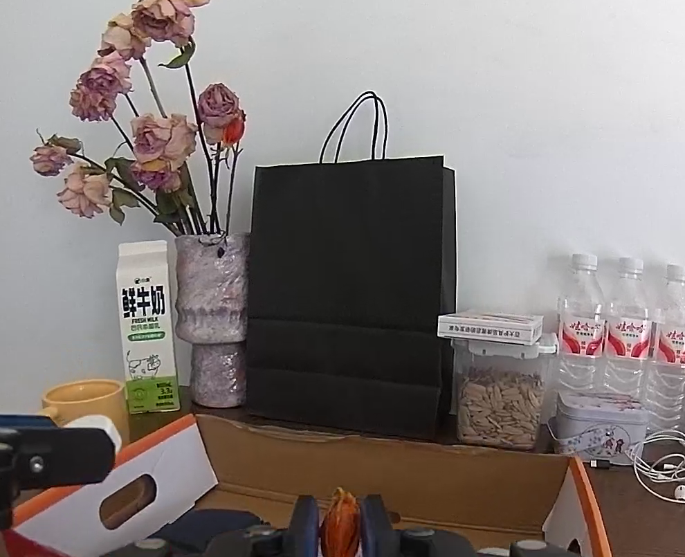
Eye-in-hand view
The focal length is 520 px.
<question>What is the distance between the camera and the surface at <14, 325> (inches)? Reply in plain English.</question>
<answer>Roughly 39.6 in.</answer>
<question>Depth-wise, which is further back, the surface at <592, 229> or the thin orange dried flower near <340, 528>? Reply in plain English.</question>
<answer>The more distant is the surface at <592, 229>.</answer>
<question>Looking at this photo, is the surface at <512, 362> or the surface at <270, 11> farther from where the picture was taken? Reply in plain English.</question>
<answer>The surface at <270, 11> is deeper.</answer>
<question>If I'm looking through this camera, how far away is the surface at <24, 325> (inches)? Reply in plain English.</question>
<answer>It's 39.0 in away.</answer>
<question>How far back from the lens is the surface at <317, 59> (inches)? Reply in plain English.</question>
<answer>28.7 in, roughly.</answer>
